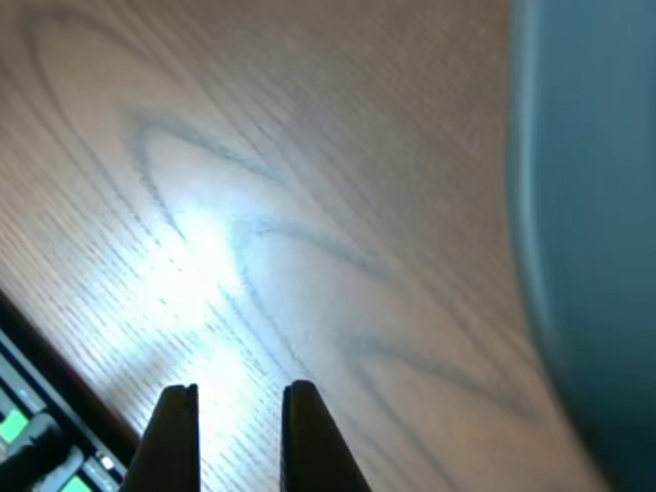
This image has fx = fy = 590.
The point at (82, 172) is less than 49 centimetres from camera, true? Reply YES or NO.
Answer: YES
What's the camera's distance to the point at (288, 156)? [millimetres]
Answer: 350 millimetres
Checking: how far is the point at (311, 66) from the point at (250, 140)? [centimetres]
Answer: 5.7 centimetres
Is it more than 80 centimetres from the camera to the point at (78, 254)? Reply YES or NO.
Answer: NO
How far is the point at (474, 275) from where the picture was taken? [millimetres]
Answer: 342 millimetres
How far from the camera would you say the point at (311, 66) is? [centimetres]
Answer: 34.1 centimetres
